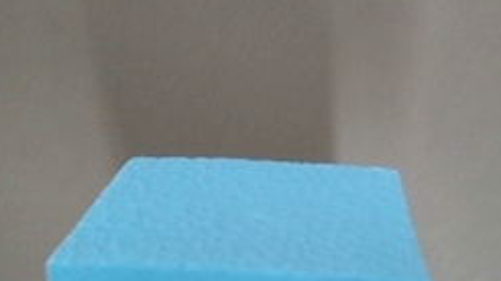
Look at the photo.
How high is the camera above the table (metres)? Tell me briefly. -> It's 0.238 m up.
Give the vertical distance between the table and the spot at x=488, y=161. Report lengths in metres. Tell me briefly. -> Its height is 0.000 m.
